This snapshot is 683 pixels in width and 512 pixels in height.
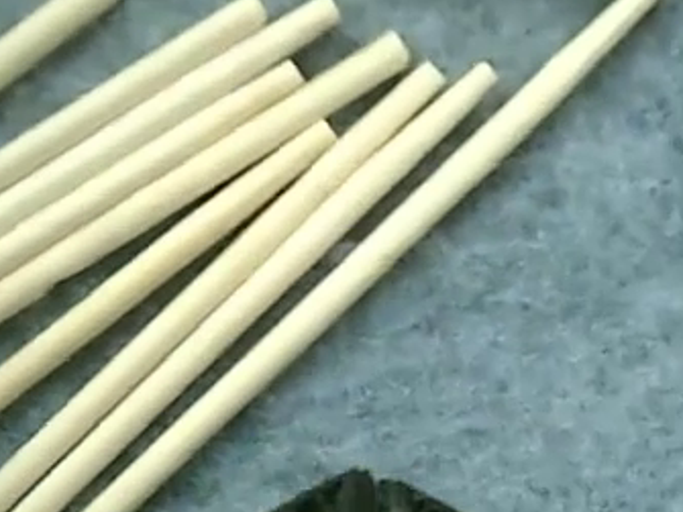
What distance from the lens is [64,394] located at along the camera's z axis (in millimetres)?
153

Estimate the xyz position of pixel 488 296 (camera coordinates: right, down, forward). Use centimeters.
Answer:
(2.3, 0.6, 14.4)

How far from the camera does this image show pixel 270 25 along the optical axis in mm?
145

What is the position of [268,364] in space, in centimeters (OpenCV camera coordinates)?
(-1.1, 1.7, 14.3)

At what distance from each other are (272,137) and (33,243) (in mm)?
41

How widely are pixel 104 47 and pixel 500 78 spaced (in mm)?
61

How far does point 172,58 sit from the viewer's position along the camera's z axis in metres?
0.145

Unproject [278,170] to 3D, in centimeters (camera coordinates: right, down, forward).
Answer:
(-1.0, -1.3, 14.4)

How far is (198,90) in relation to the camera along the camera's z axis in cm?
14.5

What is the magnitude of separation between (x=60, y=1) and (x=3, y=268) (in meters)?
0.042

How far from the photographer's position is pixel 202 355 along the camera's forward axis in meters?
0.145

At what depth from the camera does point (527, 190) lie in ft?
0.468

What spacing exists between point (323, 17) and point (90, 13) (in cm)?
3.5

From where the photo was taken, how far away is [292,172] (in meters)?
0.145

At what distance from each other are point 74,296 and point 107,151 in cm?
2.4

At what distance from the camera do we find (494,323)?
144 millimetres

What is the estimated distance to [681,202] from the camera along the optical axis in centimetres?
13.9

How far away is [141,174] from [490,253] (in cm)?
5.5
